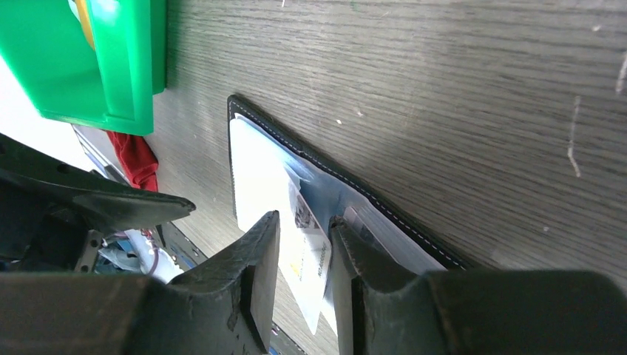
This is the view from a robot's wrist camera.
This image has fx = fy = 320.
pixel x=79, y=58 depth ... 0.23 metres
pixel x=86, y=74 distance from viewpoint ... 0.23 metres
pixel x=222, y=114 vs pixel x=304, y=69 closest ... Pixel x=304, y=69
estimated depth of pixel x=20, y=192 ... 0.19 metres
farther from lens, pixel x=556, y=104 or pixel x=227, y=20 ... Pixel x=227, y=20
